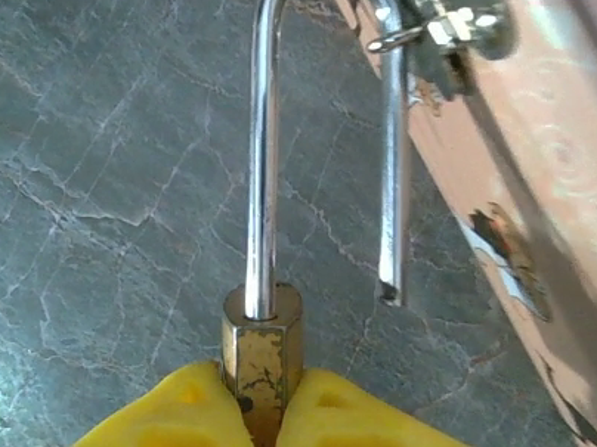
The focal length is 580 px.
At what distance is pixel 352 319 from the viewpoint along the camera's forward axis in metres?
0.14

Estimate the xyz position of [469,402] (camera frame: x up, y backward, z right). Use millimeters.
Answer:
(-42, -142, 40)

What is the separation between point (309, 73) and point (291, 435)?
0.308 ft

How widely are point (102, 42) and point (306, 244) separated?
72mm

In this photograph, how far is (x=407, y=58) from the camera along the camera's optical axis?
80mm

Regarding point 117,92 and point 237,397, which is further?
point 117,92

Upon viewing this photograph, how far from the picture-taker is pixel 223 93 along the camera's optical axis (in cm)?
14.2

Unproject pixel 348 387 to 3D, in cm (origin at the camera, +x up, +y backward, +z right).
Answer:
(-2.4, -8.6, 0.7)

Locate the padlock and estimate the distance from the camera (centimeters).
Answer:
(262, 345), 8.0 centimeters

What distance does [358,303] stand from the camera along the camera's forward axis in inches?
5.57

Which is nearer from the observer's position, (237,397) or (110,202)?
(237,397)

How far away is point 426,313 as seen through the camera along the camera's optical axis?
0.14 metres

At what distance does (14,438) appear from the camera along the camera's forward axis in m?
0.14

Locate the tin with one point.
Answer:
(593, 132)

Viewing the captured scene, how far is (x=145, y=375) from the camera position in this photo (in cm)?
14.2

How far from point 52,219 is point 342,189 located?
0.07 meters

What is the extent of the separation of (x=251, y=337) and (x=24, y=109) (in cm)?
9.9

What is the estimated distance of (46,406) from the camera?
14.2 cm

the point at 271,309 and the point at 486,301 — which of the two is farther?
the point at 486,301
